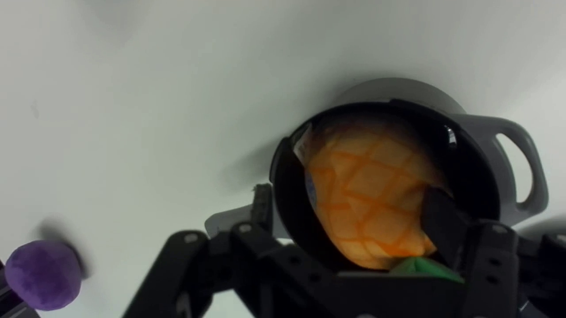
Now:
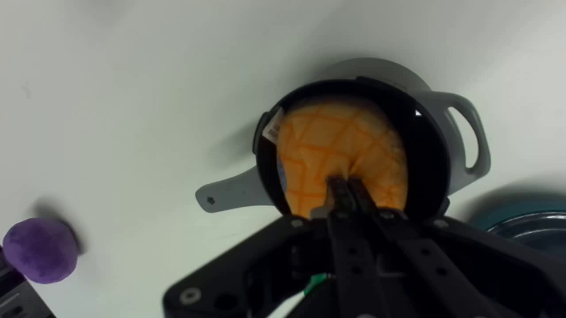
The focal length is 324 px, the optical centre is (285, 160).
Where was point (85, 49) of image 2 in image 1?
[93, 67]
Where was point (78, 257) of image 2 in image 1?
[82, 281]
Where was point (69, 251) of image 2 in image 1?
[72, 277]
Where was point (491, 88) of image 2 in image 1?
[537, 112]
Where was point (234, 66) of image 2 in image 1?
[248, 86]
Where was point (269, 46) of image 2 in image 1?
[285, 65]
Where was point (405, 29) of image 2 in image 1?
[437, 47]
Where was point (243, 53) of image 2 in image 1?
[258, 72]
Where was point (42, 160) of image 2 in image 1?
[48, 180]
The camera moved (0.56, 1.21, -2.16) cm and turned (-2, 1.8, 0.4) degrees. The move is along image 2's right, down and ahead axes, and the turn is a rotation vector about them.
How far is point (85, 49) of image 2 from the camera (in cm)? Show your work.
In image 1: (93, 67)
Lens distortion: small
Without the rotation = (93, 67) rotated by (2, -1.8, -0.4) degrees = (76, 54)
Parallax in x = 76 − 85 = -9 px, too small to triangulate
Estimated depth ≈ 31.4 cm
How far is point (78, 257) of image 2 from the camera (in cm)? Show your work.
In image 1: (82, 281)
Lens distortion: small
Without the rotation = (82, 281) rotated by (2, -1.8, -0.4) degrees = (71, 272)
Parallax in y = 272 − 257 = 15 px
Pixels from centre = 272 − 160 = 112 px
Depth = (focal length × move down − pixels from centre × move ahead) / parallax = (324 × 1.21 − 112 × (-2.16)) / 15 = (392.04 − (-241.92)) / 15 = 633.96 / 15 = 42.3 cm
